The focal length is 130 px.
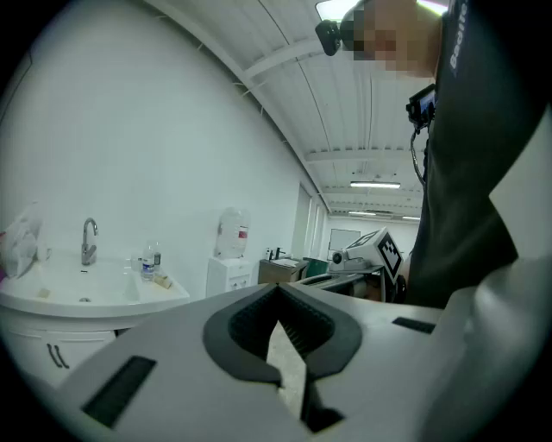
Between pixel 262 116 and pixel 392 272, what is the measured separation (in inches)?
86.15

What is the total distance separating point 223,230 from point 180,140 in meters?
0.83

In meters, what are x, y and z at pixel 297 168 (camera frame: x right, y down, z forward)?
(0.476, -1.171, 2.781)

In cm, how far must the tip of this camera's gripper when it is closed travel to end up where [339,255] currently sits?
13.7

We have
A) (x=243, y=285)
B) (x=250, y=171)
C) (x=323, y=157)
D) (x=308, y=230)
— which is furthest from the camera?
(x=308, y=230)

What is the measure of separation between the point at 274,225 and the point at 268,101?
182.3 cm

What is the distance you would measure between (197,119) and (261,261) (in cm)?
178.6

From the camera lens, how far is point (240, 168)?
53.84 inches

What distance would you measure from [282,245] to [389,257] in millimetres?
2271

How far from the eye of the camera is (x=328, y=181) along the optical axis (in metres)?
3.81

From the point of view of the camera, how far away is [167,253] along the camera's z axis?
78.7 centimetres

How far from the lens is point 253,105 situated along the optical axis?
4.589ft

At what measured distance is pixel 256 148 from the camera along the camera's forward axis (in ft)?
5.16

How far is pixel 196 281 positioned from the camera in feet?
3.26

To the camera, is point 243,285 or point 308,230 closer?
point 243,285

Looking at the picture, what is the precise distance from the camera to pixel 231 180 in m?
1.28

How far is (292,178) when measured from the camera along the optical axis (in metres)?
2.60

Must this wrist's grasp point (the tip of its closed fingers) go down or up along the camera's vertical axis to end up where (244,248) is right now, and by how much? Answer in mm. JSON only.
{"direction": "down", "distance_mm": 204}

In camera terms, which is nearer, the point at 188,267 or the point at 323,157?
the point at 188,267

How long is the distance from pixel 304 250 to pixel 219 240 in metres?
3.14

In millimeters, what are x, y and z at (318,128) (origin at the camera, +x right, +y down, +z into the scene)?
(736, -1598, 1904)

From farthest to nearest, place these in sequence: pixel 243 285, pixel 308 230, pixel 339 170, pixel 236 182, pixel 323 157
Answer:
1. pixel 308 230
2. pixel 339 170
3. pixel 323 157
4. pixel 236 182
5. pixel 243 285

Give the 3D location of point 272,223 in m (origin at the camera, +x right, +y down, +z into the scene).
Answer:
(-0.046, 0.036, 2.039)

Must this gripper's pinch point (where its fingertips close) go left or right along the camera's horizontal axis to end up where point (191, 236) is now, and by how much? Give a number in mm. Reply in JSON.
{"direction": "left", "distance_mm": 700}

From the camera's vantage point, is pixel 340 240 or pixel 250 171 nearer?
pixel 250 171

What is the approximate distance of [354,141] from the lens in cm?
198.1

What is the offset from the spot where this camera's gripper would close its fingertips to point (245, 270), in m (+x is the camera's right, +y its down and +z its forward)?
(-0.285, 0.399, 1.011)
